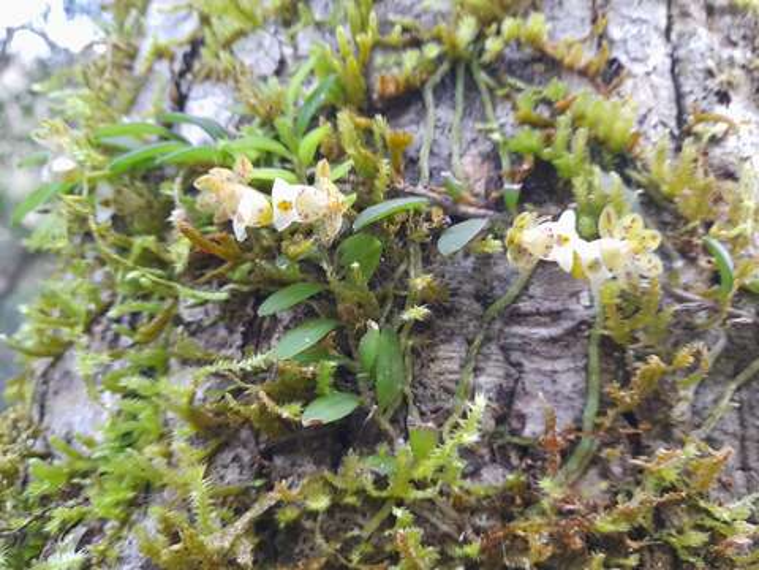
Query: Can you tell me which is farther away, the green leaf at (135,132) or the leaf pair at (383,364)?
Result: The green leaf lies farther out.
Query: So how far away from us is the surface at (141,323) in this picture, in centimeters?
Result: The camera is 24.8 cm from the surface at (141,323).
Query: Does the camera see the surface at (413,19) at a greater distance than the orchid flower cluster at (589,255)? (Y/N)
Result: Y
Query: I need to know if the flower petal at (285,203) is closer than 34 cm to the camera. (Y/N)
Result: Y
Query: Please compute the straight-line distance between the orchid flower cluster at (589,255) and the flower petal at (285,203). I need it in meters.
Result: roughly 0.072 m
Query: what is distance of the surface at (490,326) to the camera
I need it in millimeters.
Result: The surface at (490,326) sits about 219 mm away.
